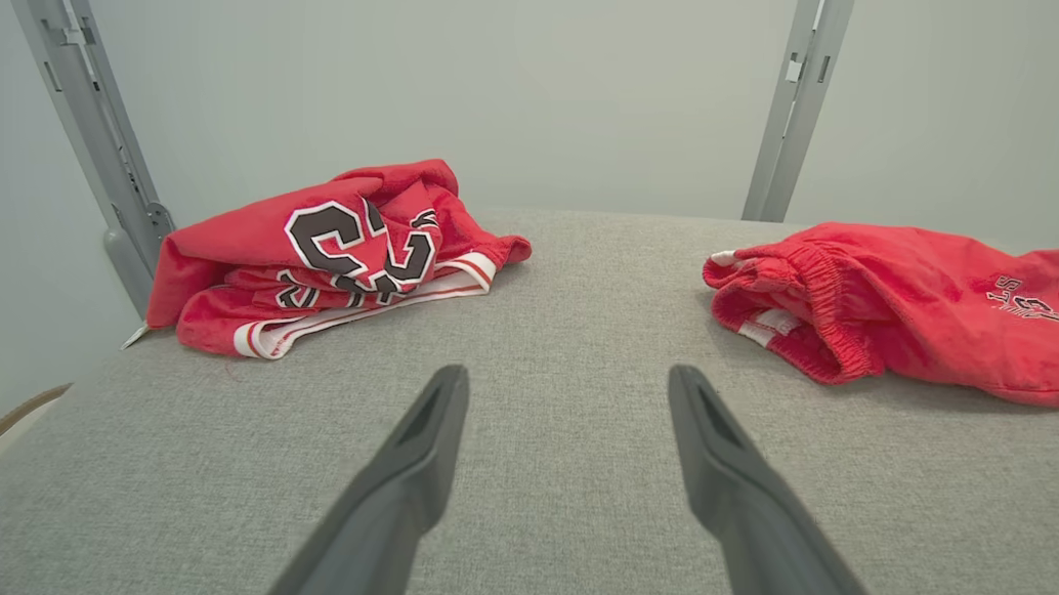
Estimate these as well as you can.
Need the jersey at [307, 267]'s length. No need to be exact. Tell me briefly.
Looks like 22 centimetres.
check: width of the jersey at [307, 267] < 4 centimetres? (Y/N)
N.
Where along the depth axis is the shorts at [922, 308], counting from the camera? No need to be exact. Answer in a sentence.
I'd estimate 27 centimetres.
